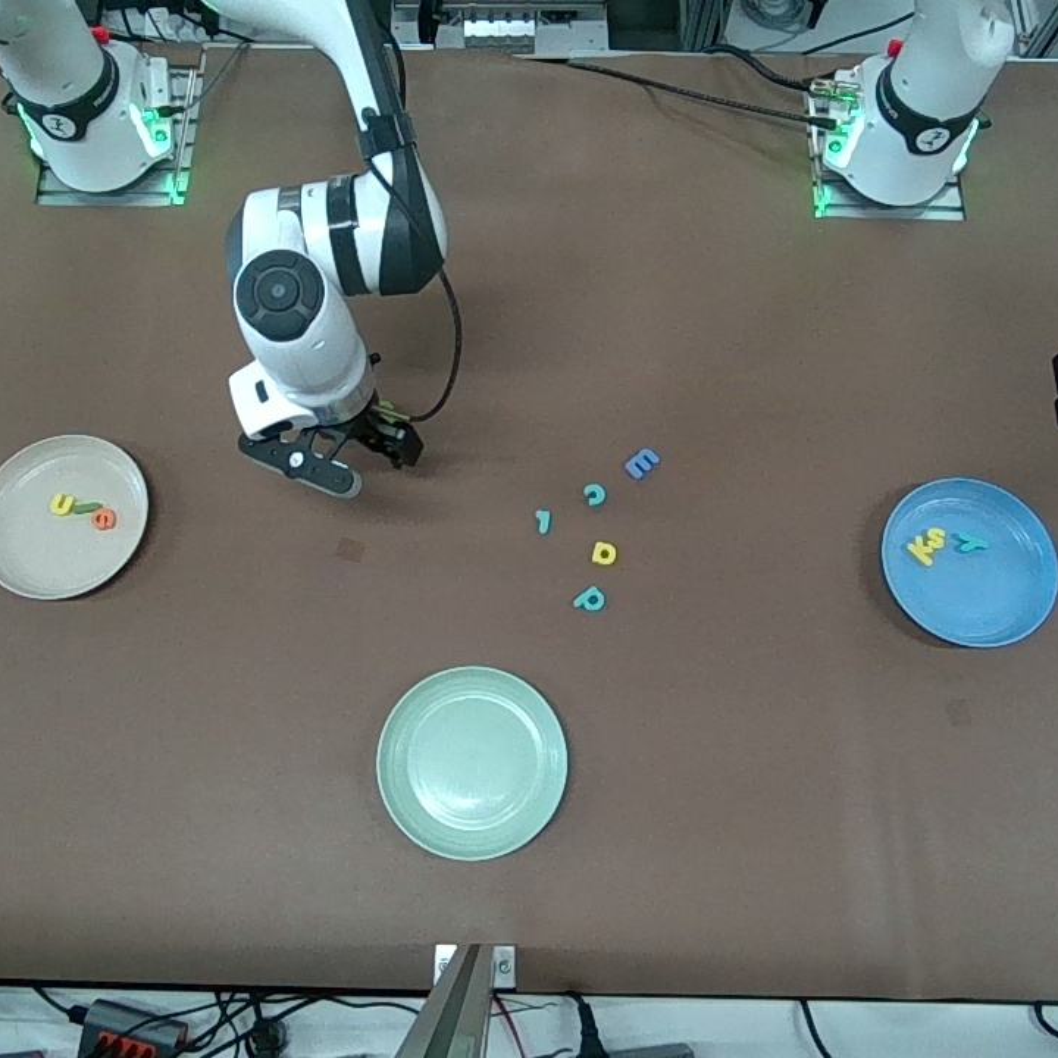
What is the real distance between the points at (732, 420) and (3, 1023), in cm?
102.0
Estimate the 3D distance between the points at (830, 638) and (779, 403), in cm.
29.5
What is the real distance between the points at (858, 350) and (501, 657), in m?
0.589
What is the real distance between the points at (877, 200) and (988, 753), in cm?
71.0
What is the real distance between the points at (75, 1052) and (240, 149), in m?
1.086
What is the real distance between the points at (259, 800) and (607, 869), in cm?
37.5
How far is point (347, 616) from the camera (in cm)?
108.2
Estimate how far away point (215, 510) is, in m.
1.128
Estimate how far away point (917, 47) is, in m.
1.072
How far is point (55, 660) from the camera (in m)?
1.068
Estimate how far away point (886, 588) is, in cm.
108.7
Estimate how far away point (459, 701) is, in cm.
104.8
